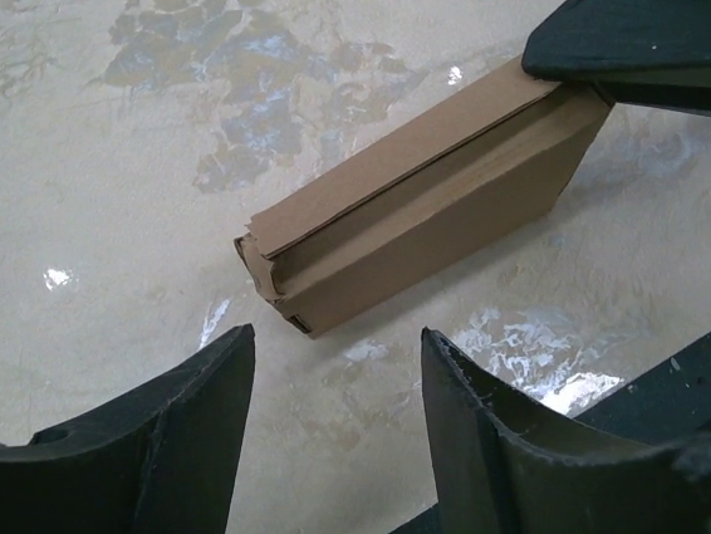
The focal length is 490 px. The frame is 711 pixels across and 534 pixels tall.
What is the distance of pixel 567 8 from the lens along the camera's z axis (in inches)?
5.63

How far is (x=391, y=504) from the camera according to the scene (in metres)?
0.209

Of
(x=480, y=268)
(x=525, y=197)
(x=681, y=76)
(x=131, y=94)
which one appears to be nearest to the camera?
(x=681, y=76)

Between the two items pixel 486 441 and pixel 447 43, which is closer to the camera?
pixel 486 441

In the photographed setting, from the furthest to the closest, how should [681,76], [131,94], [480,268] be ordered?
1. [131,94]
2. [480,268]
3. [681,76]

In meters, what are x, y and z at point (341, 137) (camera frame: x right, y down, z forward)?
(-0.007, -0.066, 0.250)

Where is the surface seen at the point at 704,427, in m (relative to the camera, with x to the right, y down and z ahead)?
(0.154, 0.071, 0.213)

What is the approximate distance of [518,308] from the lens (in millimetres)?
227

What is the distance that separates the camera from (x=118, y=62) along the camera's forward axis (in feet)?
0.874

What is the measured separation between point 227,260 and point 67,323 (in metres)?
0.081

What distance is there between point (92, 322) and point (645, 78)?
0.787 ft

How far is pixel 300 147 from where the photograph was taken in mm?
250

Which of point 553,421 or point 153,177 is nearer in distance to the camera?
point 553,421

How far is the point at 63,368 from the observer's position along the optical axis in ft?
0.747

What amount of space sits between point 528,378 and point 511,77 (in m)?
0.130

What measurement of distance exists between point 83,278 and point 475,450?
0.718ft

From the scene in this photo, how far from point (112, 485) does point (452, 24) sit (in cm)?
27.1

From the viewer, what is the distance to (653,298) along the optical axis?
0.740ft

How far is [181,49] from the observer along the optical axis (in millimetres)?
267

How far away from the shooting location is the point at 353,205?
14.9 cm

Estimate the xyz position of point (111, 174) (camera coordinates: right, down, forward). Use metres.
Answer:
(-0.125, -0.048, 0.250)

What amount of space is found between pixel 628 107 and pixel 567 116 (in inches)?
4.88

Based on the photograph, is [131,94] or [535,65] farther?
[131,94]
